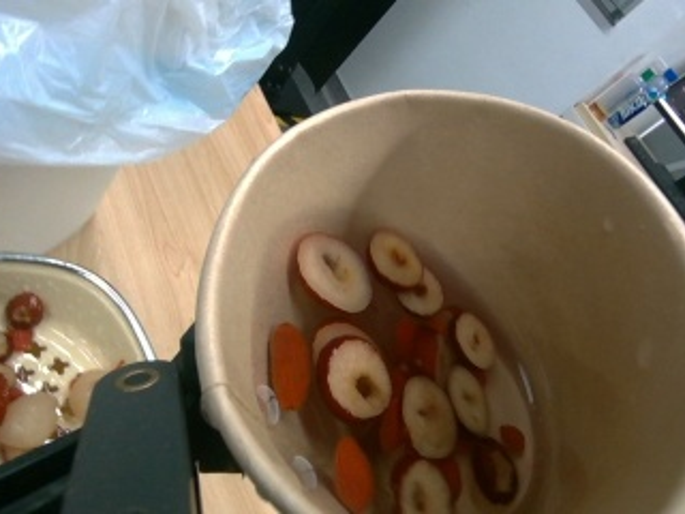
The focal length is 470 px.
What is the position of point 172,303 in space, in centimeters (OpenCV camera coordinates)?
(-12.9, 3.5, 36.9)

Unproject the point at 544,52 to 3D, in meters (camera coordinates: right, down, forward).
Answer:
(0.580, -0.586, 1.275)

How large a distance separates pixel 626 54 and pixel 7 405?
1.41m

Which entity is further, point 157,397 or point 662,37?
point 662,37

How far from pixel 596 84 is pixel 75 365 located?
4.495 feet

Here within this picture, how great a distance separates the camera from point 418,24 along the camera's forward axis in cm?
155.0

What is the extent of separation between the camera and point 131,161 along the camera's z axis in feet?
0.67

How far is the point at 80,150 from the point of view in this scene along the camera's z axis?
0.18 m

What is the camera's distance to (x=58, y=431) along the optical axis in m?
0.20

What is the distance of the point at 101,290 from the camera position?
0.688 feet

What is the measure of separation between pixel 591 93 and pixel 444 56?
501mm

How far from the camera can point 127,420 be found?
0.204 ft

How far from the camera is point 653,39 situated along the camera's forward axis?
108.7 centimetres

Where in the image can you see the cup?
(534, 204)

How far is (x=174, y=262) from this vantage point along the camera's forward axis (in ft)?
1.27

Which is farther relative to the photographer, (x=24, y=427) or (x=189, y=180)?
(x=189, y=180)

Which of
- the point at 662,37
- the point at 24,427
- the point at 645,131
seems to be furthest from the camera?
the point at 645,131

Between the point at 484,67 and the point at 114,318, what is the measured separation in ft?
4.77
